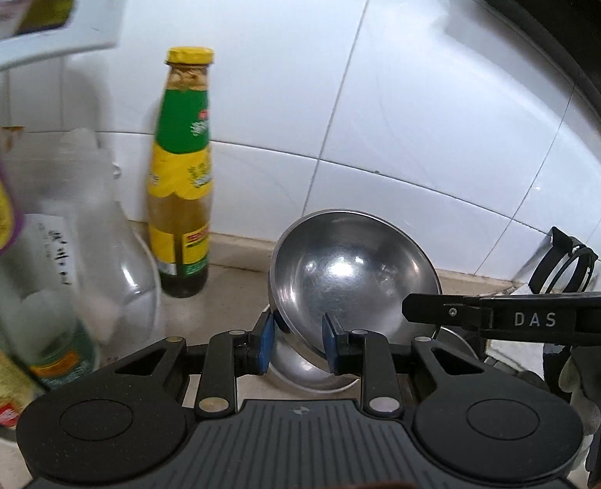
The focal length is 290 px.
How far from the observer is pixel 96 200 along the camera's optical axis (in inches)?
7.33

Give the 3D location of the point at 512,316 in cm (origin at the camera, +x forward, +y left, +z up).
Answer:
(9.7, -9.1, -3.0)

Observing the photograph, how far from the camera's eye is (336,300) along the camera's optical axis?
0.18 metres

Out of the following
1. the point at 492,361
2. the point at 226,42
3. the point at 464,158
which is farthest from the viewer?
the point at 492,361

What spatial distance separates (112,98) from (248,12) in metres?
0.18

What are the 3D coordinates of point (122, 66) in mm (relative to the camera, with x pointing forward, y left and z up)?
(224, 193, 194)

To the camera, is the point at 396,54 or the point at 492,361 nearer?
the point at 396,54

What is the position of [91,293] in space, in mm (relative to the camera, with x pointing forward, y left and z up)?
(200, 183, -41)

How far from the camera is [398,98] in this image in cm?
26.9

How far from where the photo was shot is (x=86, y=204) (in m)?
0.17

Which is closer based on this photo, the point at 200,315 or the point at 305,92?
the point at 305,92

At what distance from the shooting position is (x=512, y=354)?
34.2 centimetres

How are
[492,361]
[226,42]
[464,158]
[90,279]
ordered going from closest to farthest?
[90,279] < [226,42] < [464,158] < [492,361]

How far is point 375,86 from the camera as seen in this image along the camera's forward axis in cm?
26.2

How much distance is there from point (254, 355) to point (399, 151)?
289 millimetres

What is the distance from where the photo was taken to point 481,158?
0.31 meters

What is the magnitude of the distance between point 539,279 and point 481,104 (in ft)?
1.16

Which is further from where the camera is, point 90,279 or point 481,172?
point 481,172

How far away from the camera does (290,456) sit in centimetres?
4.4

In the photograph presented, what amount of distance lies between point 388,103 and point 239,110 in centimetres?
15.8

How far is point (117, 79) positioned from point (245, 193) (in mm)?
211

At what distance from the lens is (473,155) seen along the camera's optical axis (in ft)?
1.01

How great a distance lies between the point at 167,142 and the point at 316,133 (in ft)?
0.51
